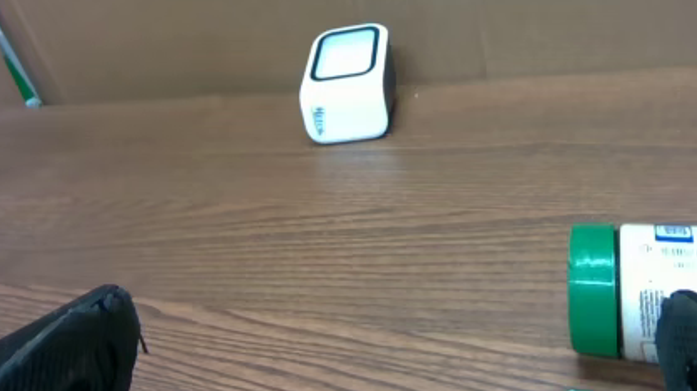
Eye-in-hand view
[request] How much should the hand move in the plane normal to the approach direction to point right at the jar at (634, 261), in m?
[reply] right: 0.110 / down: 0.099
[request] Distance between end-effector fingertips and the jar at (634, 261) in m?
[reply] 0.200
